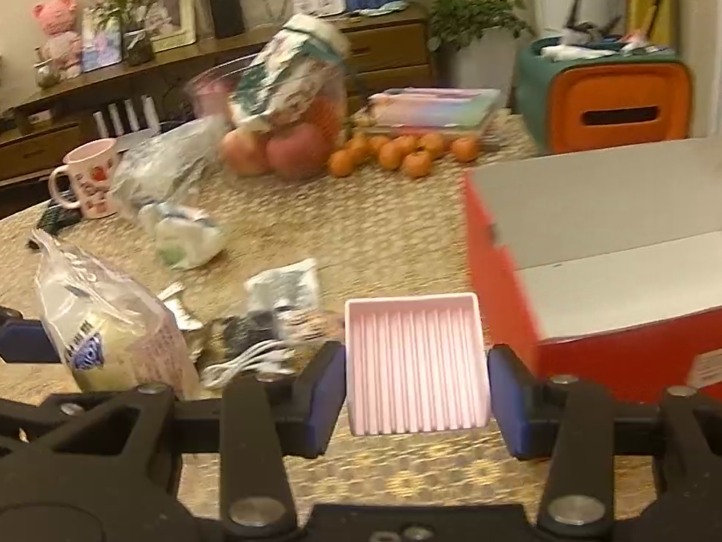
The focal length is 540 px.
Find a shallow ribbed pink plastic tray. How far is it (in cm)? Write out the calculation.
Pixel: (413, 361)
Opposite edges: (412, 296), (420, 433)
Span in pixels = √((420 - 412)² + (433 - 296)²) = 137 px
Physical span ≈ 3.8 cm
Distance = focal length × physical span / span in pixels = 540 × 3.8 / 137 = 15.0 cm
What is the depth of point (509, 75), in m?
1.851
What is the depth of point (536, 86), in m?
0.585
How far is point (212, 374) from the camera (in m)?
0.398
